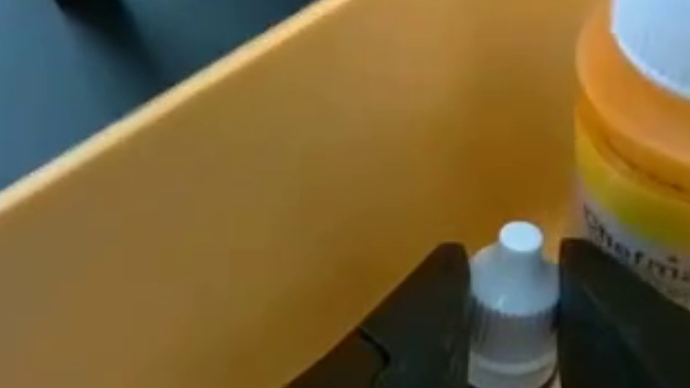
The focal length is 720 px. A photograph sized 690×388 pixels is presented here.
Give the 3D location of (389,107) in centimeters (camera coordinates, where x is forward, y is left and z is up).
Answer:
(10.7, -0.7, 1.3)

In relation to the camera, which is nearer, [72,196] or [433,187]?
[72,196]

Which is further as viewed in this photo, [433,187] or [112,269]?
[433,187]

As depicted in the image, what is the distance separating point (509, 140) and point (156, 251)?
0.06 meters

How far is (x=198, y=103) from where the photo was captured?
92 millimetres

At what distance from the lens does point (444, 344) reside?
0.236 feet

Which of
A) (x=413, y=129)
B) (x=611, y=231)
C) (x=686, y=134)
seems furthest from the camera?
(x=413, y=129)

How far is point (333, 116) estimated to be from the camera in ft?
0.34

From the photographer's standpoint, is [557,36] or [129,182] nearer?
[129,182]

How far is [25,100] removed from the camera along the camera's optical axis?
0.18 meters

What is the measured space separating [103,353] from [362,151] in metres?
0.04

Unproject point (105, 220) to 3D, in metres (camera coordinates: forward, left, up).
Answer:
(0.094, 0.029, -0.003)

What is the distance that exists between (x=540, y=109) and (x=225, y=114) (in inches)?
2.31

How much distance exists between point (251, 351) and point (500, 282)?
0.04 metres

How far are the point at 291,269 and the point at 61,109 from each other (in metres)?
0.09

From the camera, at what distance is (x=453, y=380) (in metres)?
0.07

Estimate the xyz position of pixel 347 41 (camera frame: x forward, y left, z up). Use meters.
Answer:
(0.097, -0.001, 0.021)

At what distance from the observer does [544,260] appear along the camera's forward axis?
0.328ft

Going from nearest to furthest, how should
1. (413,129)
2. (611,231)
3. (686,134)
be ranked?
(686,134) < (611,231) < (413,129)

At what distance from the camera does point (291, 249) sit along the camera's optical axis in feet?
0.37

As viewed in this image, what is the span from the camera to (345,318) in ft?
0.42

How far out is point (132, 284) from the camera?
101 mm
